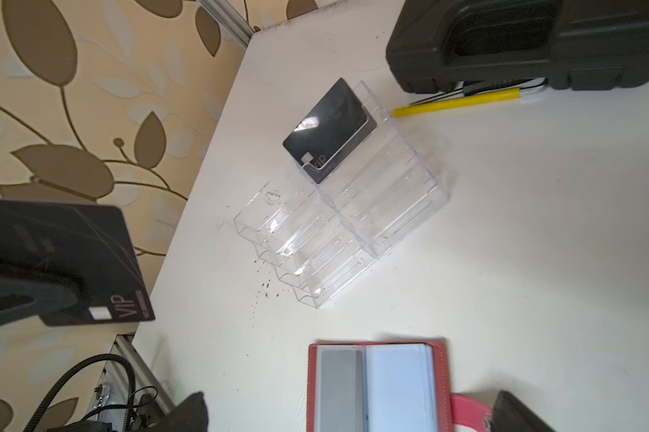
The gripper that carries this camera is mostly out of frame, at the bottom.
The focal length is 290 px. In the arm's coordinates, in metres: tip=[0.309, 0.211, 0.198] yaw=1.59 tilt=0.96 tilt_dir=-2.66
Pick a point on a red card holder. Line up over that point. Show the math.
Red card holder: pixel (461, 410)
Spot straight below the gripper: (463, 384)
Error right in the picture: about -0.003 m
Error up in the picture: about -0.018 m
Picture right, in the arm's axes = (cos(yaw), sin(yaw)) = (cos(1.59), sin(1.59)) = (-0.019, 1.000)
Picture up, in the arm's axes = (-sin(yaw), cos(yaw)) = (-1.000, -0.019)
Move = error right * picture right + error up * picture up = -0.003 * (-0.019, 1.000) + (-0.018) * (-1.000, -0.019) = (0.018, -0.003) m
Target = tip + move = (0.309, 0.211) + (0.018, -0.003) = (0.327, 0.208) m
Distance to move = sqrt(0.018^2 + (-0.003)^2) = 0.018 m
Lined up before moving (within 0.02 m)? 0.018 < 0.02, so yes
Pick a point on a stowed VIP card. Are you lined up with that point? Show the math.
Stowed VIP card: pixel (336, 124)
Spot straight below the gripper: (463, 384)
Error right in the picture: about -0.072 m
Error up in the picture: about 0.223 m
Picture right, in the arm's axes = (cos(yaw), sin(yaw)) = (cos(1.59), sin(1.59)) = (-0.019, 1.000)
Picture up, in the arm's axes = (-sin(yaw), cos(yaw)) = (-1.000, -0.019)
Move = error right * picture right + error up * picture up = -0.072 * (-0.019, 1.000) + 0.223 * (-1.000, -0.019) = (-0.222, -0.076) m
Target = tip + move = (0.309, 0.211) + (-0.222, -0.076) = (0.087, 0.135) m
Distance to move = sqrt((-0.222)^2 + (-0.076)^2) = 0.235 m
Lined up (within 0.02 m)? 0.235 >= 0.02, so no
